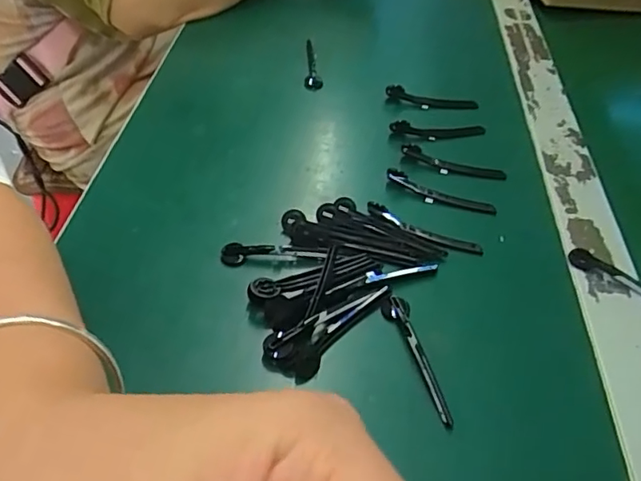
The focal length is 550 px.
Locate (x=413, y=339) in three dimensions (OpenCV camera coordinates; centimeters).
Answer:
(4.7, 5.0, 27.8)

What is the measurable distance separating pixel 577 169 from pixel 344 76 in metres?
0.34

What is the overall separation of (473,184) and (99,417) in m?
0.30

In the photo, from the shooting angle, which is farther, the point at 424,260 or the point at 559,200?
the point at 559,200

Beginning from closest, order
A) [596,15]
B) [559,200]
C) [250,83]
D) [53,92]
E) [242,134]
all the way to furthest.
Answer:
[559,200] → [242,134] → [250,83] → [596,15] → [53,92]

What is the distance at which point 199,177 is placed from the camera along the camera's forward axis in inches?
14.62

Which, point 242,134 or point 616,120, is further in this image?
point 616,120

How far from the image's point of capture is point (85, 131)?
2.252 feet

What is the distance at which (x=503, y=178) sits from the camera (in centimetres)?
38.0

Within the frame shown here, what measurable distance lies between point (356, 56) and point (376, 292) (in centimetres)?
42.2

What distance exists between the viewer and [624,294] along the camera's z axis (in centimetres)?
31.9

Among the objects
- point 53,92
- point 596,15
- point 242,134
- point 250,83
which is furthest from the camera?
point 53,92

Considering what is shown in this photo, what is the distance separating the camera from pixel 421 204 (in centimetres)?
36.3

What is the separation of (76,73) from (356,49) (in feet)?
1.10

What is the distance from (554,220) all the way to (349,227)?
13.2 cm

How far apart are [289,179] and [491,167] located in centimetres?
14.3

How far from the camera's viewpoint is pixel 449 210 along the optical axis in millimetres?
357

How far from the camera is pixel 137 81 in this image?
2.335ft

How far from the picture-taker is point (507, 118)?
0.43 metres

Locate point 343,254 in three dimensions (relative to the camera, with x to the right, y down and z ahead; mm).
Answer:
(13, 8, 319)

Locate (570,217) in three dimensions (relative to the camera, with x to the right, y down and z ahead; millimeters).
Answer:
(162, -15, 359)

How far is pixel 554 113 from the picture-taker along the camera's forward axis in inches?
17.42

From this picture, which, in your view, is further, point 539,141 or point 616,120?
point 616,120
